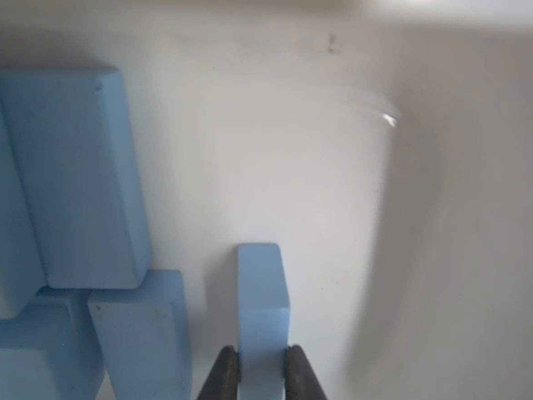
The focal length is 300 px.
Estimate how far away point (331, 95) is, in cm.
8.4
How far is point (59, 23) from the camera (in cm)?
7.7
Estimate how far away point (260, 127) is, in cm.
8.7
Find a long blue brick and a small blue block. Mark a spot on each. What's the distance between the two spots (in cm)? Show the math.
Long blue brick: pixel (66, 109), depth ~ 7.4 cm
Small blue block: pixel (263, 292), depth ~ 8.7 cm
Gap in the image plane ~ 6.6 cm
Depth gap = 8.7 - 7.4 = 1.3 cm
Distance = sqrt(gap in the image plane**2 + depth gap**2) = sqrt(6.6**2 + 1.3**2) = 6.7 cm
